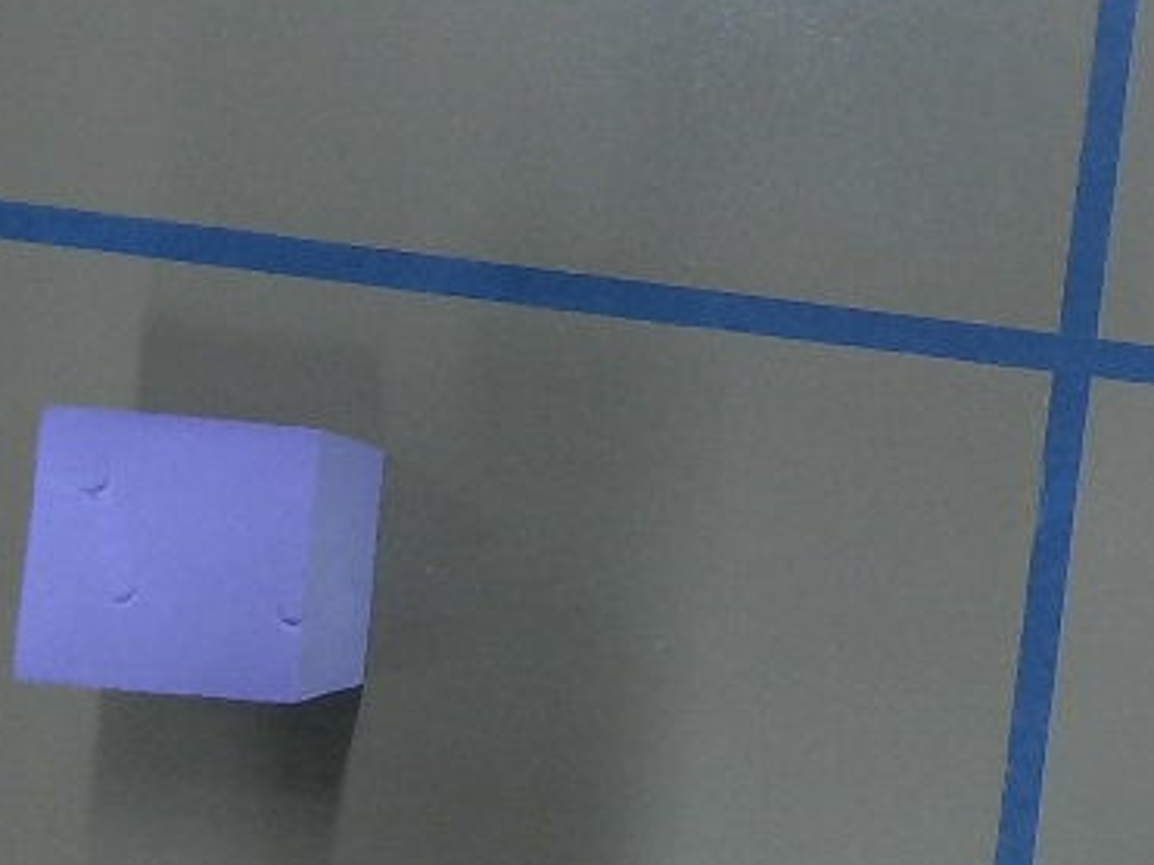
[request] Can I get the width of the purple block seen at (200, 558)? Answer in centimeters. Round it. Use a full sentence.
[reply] A grasp on the purple block seen at (200, 558) requires a jaw opening of about 8 cm.
